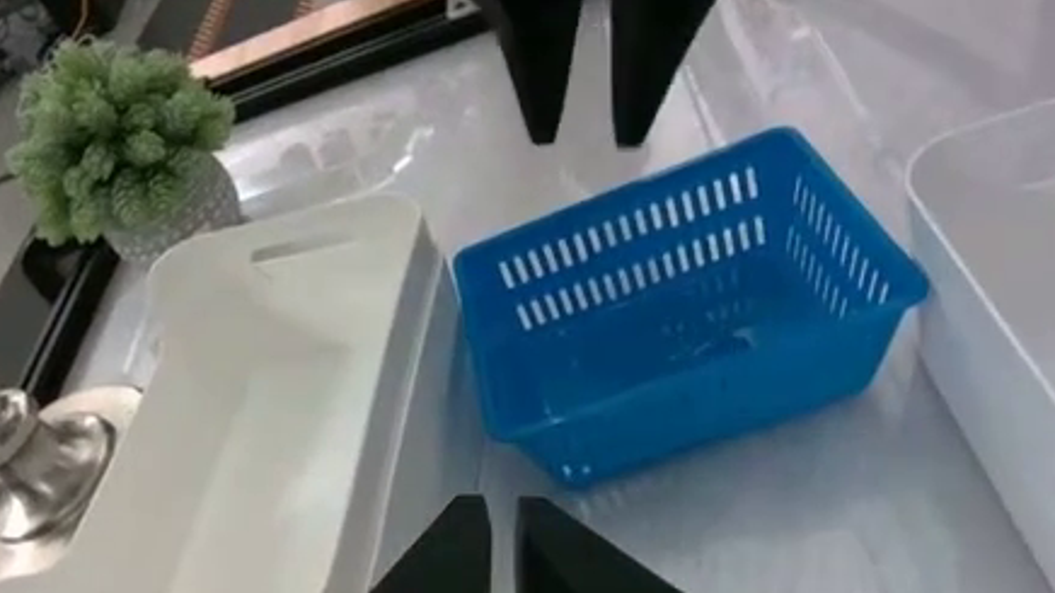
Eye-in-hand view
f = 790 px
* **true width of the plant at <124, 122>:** 11.1 centimeters
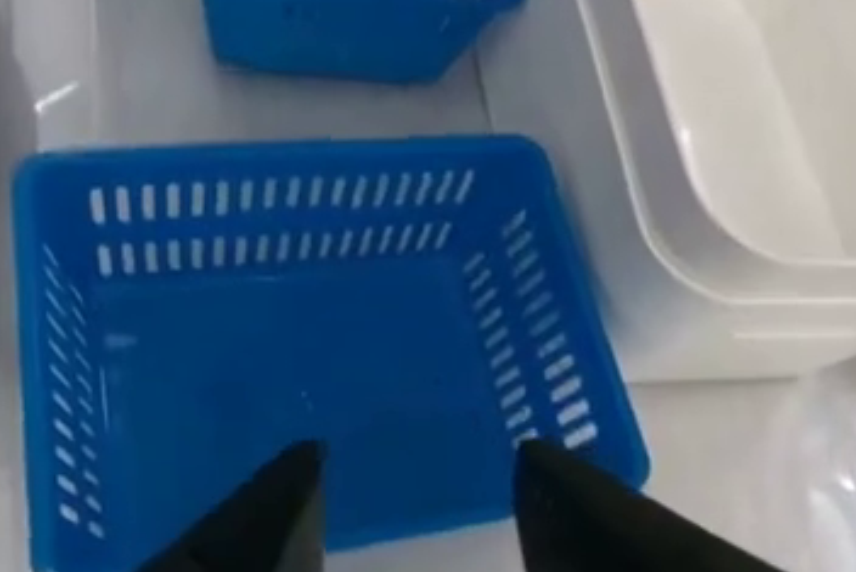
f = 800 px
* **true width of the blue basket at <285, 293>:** 14.9 centimeters
